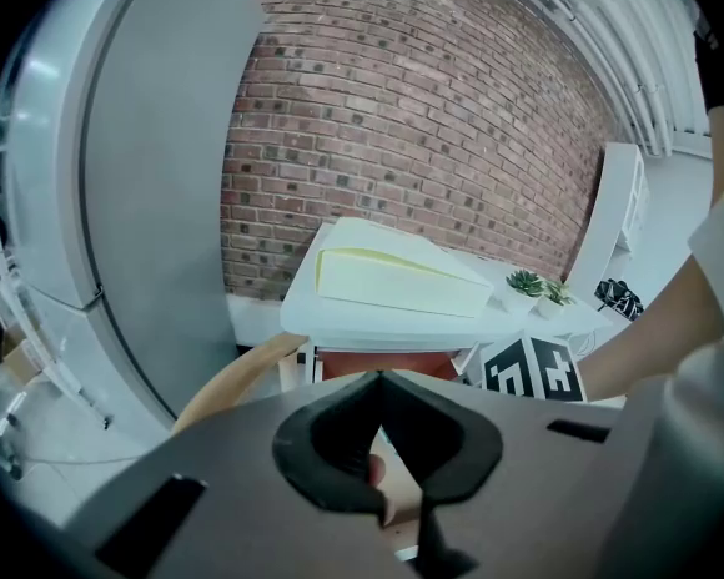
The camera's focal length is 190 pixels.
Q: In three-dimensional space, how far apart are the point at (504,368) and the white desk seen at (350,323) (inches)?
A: 6.0
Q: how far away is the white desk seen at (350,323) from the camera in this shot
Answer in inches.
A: 8.0
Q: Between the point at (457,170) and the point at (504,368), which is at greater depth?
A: point at (457,170)
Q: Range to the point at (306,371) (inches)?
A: 12.2
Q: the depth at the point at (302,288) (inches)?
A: 9.5
